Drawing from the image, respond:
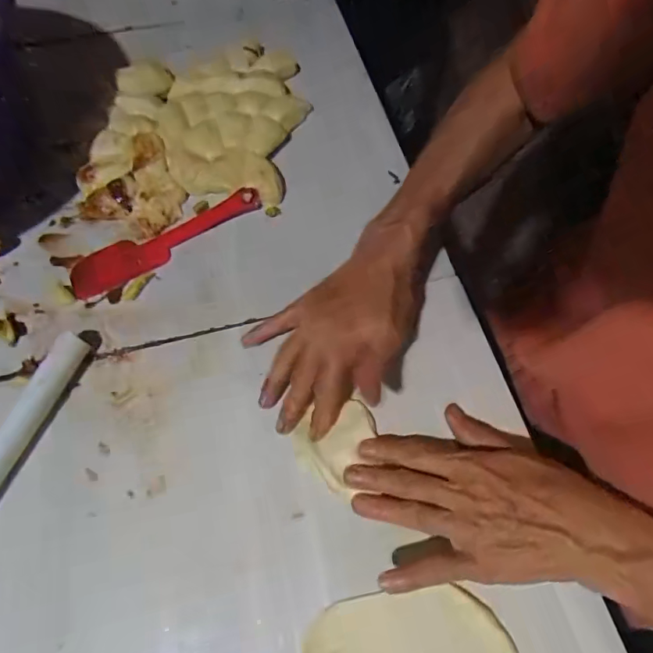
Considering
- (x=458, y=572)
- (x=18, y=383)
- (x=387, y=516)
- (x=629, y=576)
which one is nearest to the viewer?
(x=629, y=576)

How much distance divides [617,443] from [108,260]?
470 millimetres

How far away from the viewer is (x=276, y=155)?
50.8cm

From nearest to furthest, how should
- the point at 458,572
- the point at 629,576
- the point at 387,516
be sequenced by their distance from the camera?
the point at 629,576
the point at 458,572
the point at 387,516

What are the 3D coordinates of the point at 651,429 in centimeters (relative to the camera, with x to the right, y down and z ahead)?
(19.6, 6.2, 28.0)

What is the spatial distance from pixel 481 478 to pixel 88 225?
1.460ft

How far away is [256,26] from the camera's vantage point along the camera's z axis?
75.9 cm

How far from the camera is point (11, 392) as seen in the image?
398 mm

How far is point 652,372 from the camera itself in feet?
0.872

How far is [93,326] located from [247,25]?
0.623 m

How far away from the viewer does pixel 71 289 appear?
44.7 cm

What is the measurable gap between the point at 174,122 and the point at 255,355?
298 millimetres

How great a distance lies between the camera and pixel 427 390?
45.1cm

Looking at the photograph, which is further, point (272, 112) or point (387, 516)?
point (272, 112)

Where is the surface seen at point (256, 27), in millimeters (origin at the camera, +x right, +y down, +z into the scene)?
(-120, -513, 761)

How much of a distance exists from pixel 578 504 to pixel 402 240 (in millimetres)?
212

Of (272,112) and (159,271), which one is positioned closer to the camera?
(159,271)

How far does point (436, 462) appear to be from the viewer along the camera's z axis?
33.0 cm

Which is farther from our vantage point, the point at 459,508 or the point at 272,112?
the point at 272,112

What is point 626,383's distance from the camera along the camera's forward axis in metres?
0.288

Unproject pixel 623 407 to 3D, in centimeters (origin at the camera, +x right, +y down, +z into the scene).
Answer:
(19.0, 5.2, 29.6)

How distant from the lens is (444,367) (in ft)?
1.478

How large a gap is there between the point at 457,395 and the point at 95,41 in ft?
2.293
